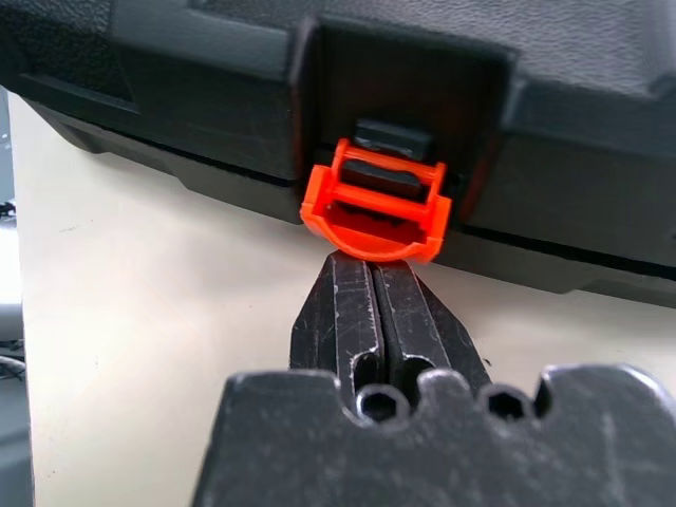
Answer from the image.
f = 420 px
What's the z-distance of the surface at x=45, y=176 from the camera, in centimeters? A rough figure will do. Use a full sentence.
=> The range from the camera to the surface at x=45, y=176 is 13 centimeters.
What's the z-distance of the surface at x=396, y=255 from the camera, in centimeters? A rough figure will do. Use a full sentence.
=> The range from the camera to the surface at x=396, y=255 is 8 centimeters.
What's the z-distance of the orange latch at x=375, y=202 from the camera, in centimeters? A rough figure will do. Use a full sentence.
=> The range from the camera to the orange latch at x=375, y=202 is 8 centimeters.
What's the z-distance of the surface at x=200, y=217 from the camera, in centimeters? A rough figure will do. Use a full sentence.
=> The range from the camera to the surface at x=200, y=217 is 13 centimeters.
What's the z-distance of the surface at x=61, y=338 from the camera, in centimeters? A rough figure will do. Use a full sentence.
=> The range from the camera to the surface at x=61, y=338 is 11 centimeters.
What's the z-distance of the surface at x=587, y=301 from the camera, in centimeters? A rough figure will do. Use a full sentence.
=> The range from the camera to the surface at x=587, y=301 is 11 centimeters.
